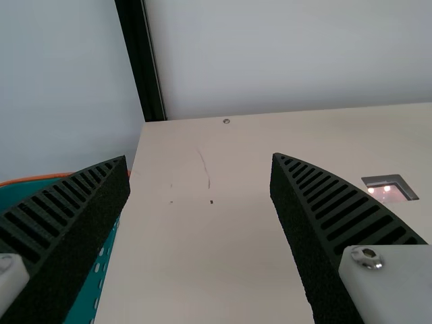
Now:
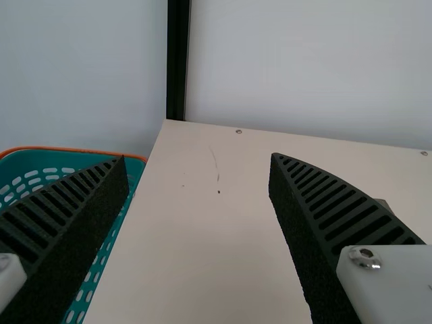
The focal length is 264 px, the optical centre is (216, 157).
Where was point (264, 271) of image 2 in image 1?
[274, 291]
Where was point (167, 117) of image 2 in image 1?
[146, 120]
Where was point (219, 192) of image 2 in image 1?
[211, 202]
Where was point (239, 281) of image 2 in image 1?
[246, 311]
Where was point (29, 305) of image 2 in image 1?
on the gripper
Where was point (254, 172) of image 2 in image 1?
[248, 168]
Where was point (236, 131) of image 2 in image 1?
[224, 122]
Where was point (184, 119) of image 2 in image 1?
[165, 117]
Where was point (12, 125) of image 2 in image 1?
out of view
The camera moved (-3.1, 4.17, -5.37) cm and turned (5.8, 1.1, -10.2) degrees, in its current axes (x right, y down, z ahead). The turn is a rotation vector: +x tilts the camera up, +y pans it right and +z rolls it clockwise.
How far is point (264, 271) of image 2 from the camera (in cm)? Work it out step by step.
Match in image 1: (274, 291)
Lens distortion: small
Without the rotation = (274, 291) rotated by (-5.8, -1.1, 10.2) degrees = (244, 334)
Parallax in y = 334 − 271 = 63 px
Pixels from centre = 334 − 157 = 177 px
Depth = (focal length × move down − pixels from centre × move ahead) / parallax = (264 × 4.17 − 177 × (-5.37)) / 63 = (1100.88 − (-950.49)) / 63 = 2051.37 / 63 = 32.6 cm
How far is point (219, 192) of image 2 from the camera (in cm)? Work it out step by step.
Match in image 1: (211, 202)
Lens distortion: small
Without the rotation = (211, 202) rotated by (-5.8, -1.1, 10.2) degrees = (195, 228)
Parallax in y = 228 − 192 = 36 px
Pixels from centre = 228 − 157 = 71 px
Depth = (focal length × move down − pixels from centre × move ahead) / parallax = (264 × 4.17 − 71 × (-5.37)) / 36 = (1100.88 − (-381.27)) / 36 = 1482.15 / 36 = 41.2 cm
